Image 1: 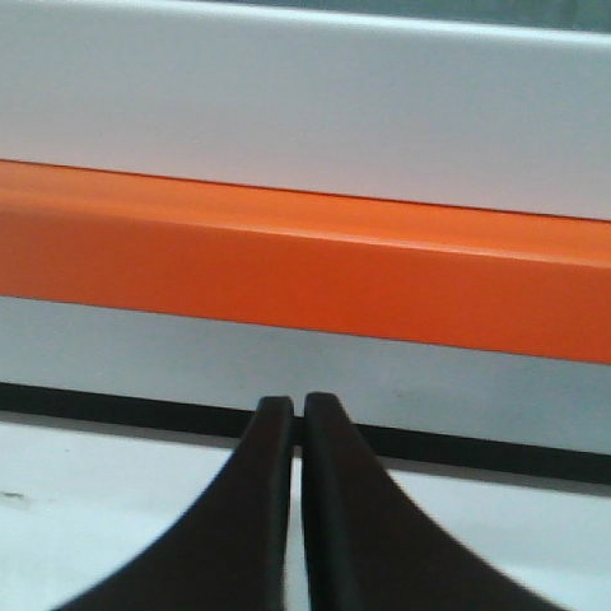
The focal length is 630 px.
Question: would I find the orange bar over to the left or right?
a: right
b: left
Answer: a

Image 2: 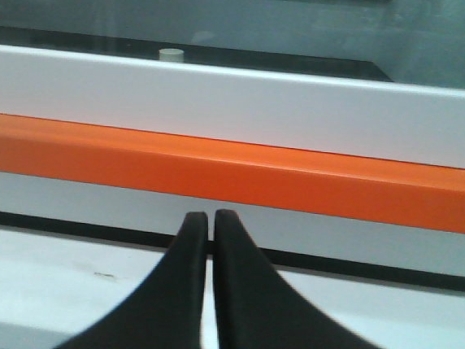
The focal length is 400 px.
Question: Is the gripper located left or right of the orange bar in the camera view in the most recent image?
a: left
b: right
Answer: a

